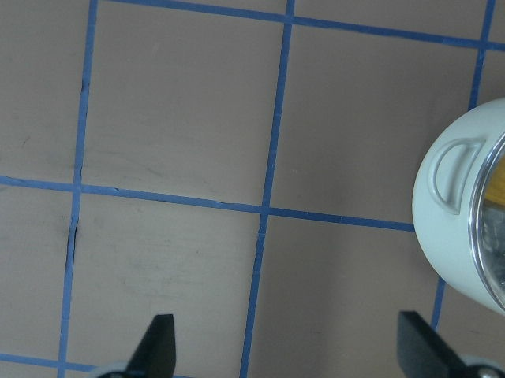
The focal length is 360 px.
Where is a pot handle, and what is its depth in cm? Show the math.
Location: (472, 145)
Opposite edges: (439, 205), (462, 139)
Size in the image = sqrt((462 - 439)**2 + (205 - 139)**2) = 70 px
Actual size ~ 7.0 cm
Depth = focal length * actual size / size in the image = 360 * 7.0 / 70 = 36.0 cm
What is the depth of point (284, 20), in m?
0.449
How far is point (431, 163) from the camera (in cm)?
34.9
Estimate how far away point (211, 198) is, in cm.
46.6
